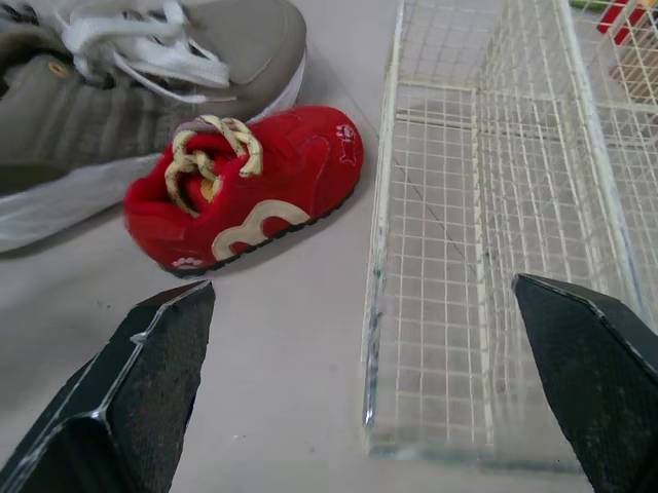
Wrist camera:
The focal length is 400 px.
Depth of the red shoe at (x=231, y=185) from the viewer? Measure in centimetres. 21.1 centimetres.
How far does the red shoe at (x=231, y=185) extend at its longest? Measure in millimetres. 155 millimetres.
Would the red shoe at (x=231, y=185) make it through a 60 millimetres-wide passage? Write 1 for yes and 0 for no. 0
